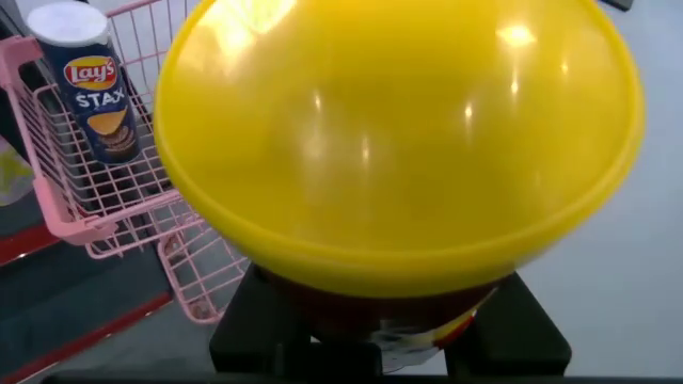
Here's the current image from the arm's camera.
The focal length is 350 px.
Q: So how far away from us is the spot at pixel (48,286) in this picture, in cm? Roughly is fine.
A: Close to 86 centimetres.
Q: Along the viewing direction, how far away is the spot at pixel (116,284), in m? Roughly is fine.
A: About 0.88 metres from the camera.
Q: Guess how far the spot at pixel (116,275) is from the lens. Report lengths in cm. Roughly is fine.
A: Approximately 89 centimetres.
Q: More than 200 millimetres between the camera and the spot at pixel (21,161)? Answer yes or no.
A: yes
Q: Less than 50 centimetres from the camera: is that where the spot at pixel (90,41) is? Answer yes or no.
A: yes
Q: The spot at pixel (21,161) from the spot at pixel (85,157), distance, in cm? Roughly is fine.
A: Close to 13 centimetres.
